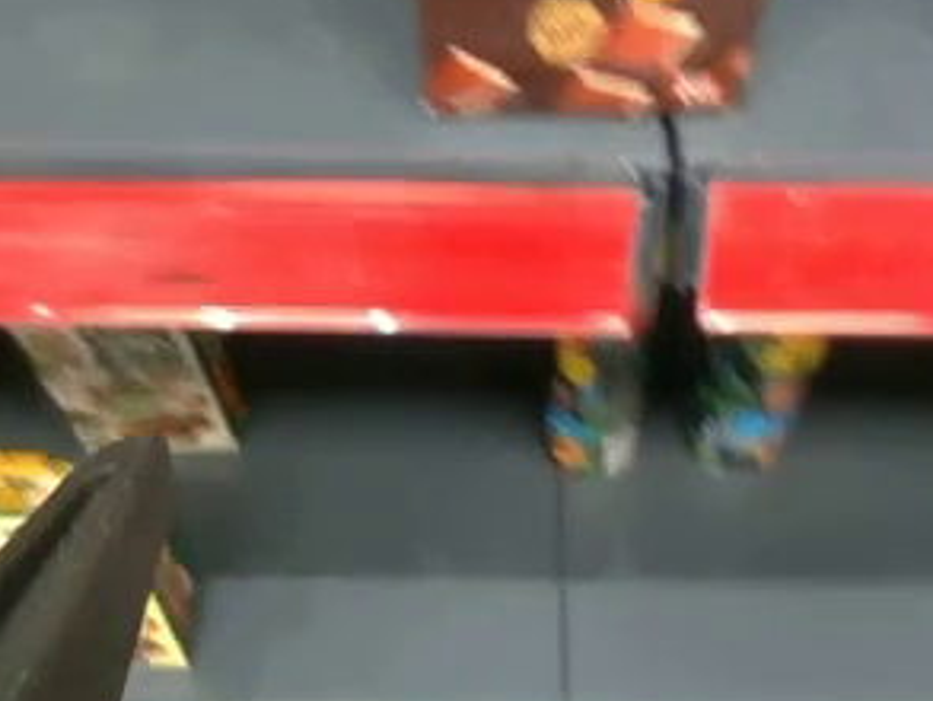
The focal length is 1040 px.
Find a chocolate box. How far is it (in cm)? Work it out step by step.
Position in the image: (587, 20)
Opposite edges: (421, 22), (759, 22)
Apparent size = 759 - 421 = 338 px
Actual size ~ 8.9 cm
Depth = focal length * actual size / apparent size = 1040 * 8.9 / 338 = 27.4 cm
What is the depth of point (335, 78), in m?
0.30
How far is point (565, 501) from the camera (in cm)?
66.8
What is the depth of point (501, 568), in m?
0.64
